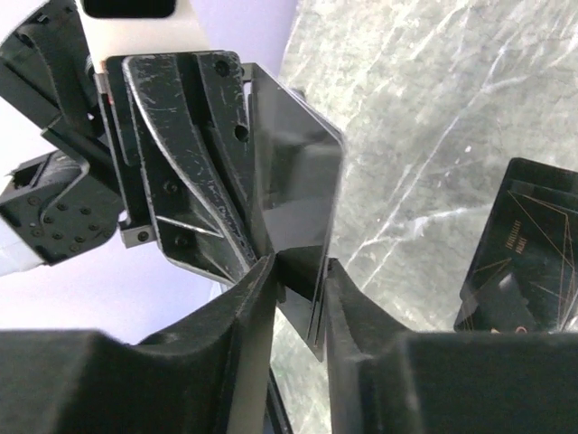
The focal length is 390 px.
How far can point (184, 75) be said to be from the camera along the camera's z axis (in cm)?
18.6

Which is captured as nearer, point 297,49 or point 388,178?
point 388,178

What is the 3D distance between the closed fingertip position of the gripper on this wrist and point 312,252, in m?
0.020

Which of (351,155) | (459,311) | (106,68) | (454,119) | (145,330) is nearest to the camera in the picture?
(106,68)

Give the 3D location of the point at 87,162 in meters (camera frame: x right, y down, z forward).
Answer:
(-0.130, -0.035, 0.261)

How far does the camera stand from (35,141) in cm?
55.2

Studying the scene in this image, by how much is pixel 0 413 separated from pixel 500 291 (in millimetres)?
214

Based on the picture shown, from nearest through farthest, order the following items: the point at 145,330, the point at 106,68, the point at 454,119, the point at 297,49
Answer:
the point at 106,68, the point at 454,119, the point at 297,49, the point at 145,330

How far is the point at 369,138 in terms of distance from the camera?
333 millimetres

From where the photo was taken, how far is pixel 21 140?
546 mm

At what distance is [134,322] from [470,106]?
697 mm

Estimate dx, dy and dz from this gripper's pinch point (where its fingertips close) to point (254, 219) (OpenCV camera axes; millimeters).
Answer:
(-19, -17, 15)

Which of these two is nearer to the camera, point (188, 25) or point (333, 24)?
point (188, 25)

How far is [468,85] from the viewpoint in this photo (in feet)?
0.777

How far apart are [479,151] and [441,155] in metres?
0.031

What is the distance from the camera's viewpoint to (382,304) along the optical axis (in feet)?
0.953

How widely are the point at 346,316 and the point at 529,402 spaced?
6.0 centimetres

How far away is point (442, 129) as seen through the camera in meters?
0.252

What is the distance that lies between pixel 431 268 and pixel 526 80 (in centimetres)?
12.2

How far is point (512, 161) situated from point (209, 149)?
6.16 inches

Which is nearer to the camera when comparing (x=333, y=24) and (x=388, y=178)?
(x=388, y=178)

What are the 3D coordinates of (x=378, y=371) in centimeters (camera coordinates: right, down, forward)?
(1.0, 1.7, 4.3)

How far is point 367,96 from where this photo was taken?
0.344m

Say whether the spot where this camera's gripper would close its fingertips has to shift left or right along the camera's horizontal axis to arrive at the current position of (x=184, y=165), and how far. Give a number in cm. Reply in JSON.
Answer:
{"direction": "left", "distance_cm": 5.0}

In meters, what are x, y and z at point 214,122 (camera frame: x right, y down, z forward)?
(-0.034, -0.044, 0.183)

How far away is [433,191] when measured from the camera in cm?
25.4

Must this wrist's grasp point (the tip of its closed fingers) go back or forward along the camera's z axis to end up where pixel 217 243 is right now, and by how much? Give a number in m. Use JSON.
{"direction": "forward", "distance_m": 0.038}
